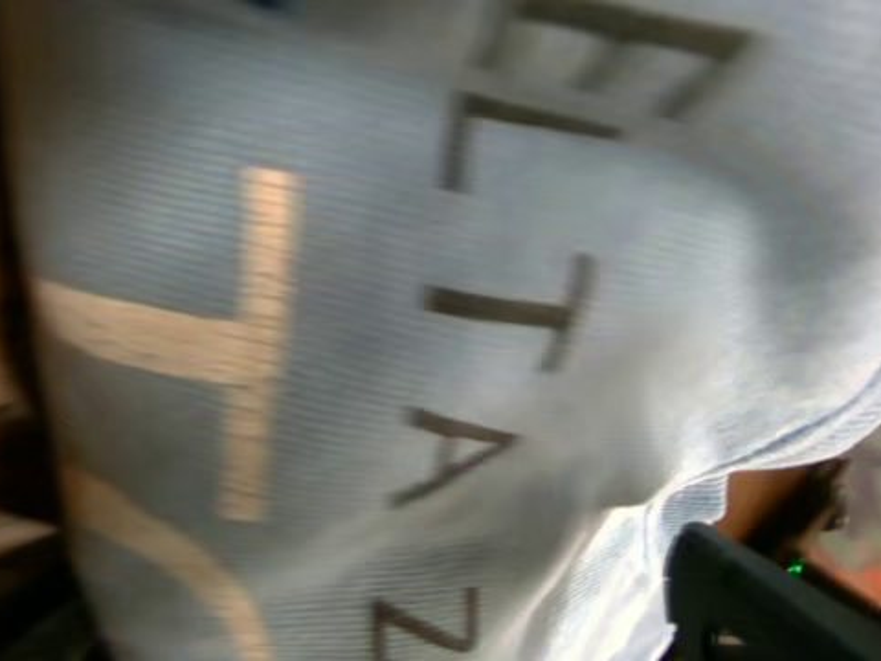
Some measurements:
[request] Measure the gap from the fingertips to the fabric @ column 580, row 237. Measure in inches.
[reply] Roughly 2.1 in.
